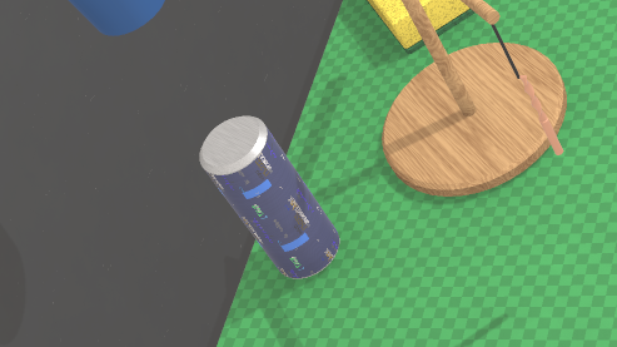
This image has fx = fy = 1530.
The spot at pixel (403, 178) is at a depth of 115.2 centimetres.
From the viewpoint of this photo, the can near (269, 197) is 107.8 centimetres away.
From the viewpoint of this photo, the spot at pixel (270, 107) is 172.0 centimetres away.
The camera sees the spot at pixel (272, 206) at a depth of 108.4 centimetres.
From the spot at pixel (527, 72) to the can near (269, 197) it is 23.2 centimetres.
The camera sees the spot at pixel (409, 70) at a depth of 124.3 centimetres.
